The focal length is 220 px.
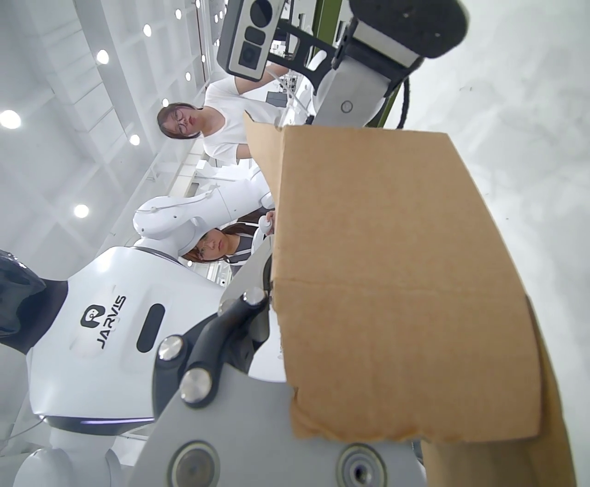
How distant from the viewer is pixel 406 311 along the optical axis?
60mm

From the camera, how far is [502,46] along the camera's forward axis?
0.237 meters

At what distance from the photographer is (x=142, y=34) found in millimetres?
4195

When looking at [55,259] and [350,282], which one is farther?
[55,259]

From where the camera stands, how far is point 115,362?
0.276m

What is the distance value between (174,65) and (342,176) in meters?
7.497

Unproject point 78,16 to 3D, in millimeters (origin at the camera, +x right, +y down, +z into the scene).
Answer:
(-3428, -3579, 3014)

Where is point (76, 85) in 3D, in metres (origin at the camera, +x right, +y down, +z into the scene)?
(-3.574, -2.539, 3.335)

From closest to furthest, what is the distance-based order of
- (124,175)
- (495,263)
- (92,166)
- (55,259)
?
(495,263)
(55,259)
(92,166)
(124,175)

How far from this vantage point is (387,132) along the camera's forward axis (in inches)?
4.05

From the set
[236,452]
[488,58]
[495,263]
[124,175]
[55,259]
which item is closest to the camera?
[236,452]

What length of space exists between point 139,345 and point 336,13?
3.133 ft

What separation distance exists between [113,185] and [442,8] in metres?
5.770

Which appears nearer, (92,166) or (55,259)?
(55,259)

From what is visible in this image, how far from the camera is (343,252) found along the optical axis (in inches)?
2.68

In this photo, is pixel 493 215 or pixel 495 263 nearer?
pixel 495 263

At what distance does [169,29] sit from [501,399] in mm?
7538

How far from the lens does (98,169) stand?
159.21 inches

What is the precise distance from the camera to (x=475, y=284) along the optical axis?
65mm

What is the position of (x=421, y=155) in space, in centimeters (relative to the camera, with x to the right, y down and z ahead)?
(5.9, -3.5, 9.4)

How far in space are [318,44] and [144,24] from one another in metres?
6.545

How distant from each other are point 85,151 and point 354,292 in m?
5.556

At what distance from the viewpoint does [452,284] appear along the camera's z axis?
65 millimetres
